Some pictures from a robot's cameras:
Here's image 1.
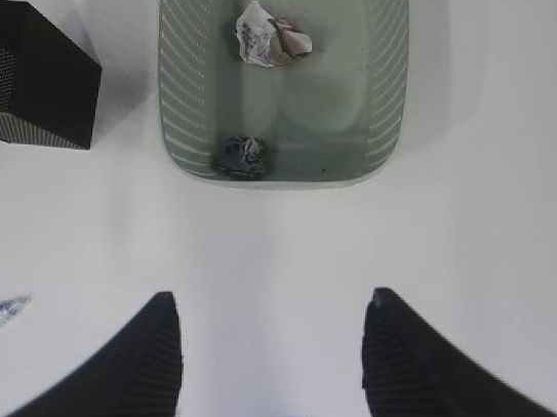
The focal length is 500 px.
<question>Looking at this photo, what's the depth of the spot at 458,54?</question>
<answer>15.6 in</answer>
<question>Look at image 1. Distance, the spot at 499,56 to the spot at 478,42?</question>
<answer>0.8 in</answer>
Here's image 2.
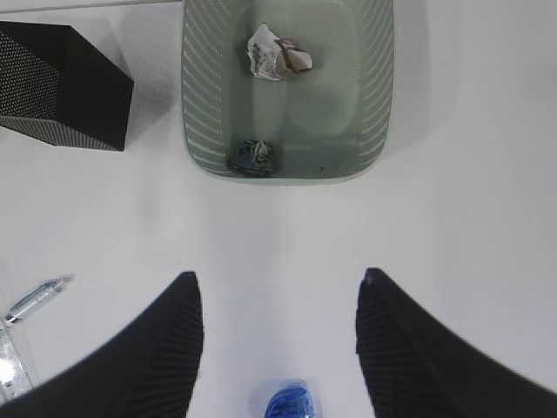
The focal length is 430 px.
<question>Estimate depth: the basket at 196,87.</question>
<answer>13.7 in</answer>
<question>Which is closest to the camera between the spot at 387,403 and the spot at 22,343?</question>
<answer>the spot at 387,403</answer>
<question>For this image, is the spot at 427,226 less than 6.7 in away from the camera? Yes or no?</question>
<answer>no</answer>
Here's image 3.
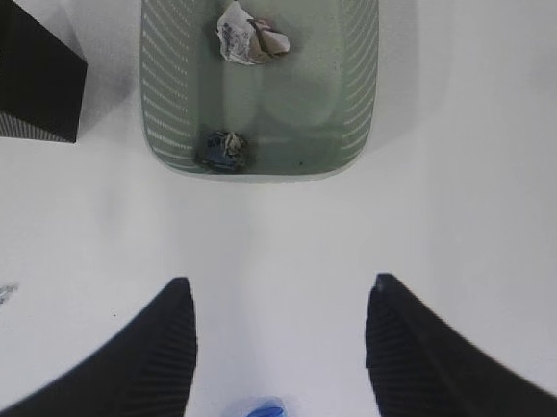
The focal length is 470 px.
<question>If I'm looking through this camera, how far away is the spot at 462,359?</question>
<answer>3.2 in</answer>
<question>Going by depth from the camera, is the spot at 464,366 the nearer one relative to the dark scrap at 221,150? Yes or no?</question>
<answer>yes</answer>
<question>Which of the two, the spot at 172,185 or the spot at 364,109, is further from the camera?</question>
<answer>the spot at 172,185</answer>
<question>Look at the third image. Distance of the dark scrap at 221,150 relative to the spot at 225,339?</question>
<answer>5.9 in</answer>
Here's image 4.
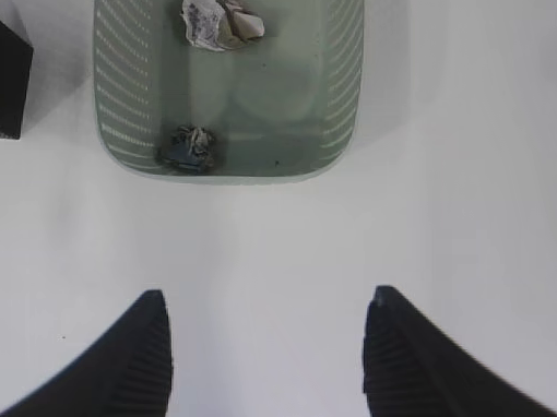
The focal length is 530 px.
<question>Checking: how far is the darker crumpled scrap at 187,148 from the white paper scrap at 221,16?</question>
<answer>3.8 in</answer>
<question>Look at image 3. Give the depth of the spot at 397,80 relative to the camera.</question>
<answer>15.4 in</answer>
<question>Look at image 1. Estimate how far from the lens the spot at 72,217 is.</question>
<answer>15.9 in</answer>
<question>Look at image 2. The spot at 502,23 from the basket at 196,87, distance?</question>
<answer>11.3 in</answer>
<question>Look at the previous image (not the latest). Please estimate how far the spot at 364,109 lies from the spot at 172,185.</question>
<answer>6.6 in</answer>
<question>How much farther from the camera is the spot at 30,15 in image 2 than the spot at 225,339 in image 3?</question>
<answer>2.5 in</answer>
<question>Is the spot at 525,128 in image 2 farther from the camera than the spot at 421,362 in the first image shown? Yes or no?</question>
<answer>yes</answer>
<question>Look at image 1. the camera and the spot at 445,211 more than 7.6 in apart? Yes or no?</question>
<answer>yes</answer>
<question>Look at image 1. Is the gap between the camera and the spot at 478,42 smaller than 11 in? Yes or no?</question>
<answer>no</answer>
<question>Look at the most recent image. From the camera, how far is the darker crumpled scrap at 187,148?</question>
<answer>14.6 in</answer>
